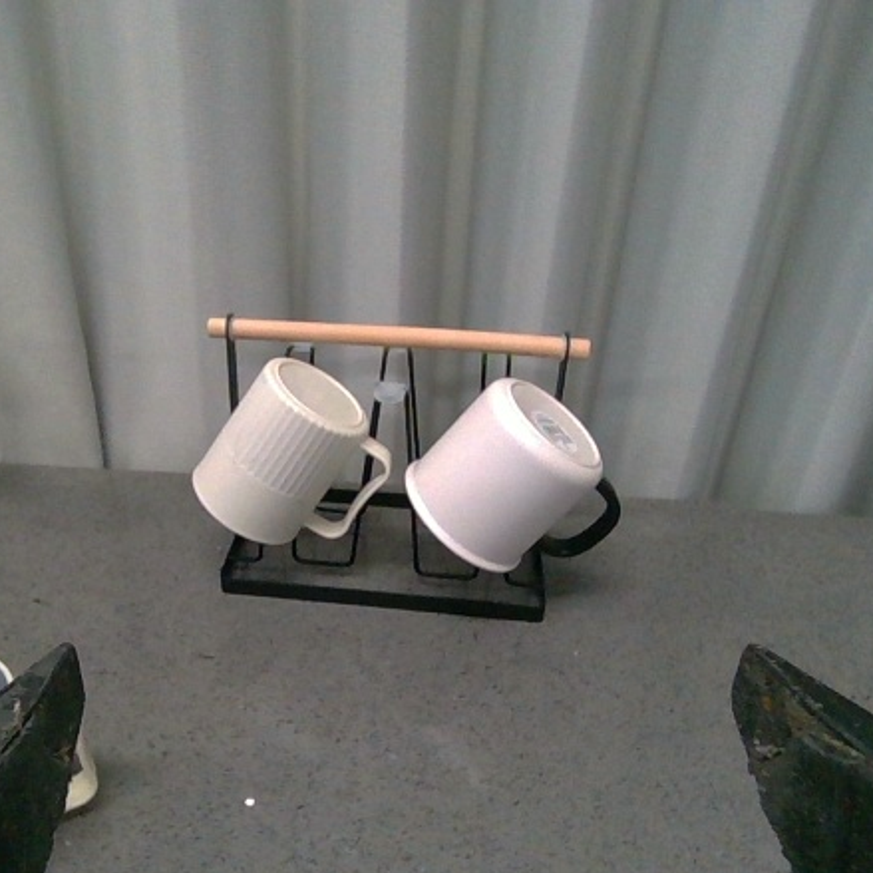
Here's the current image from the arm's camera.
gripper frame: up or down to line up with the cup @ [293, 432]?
Down

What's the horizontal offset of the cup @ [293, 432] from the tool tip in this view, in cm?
Left: 3.0 cm

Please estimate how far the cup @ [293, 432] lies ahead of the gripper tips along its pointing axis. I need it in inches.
13.7 in

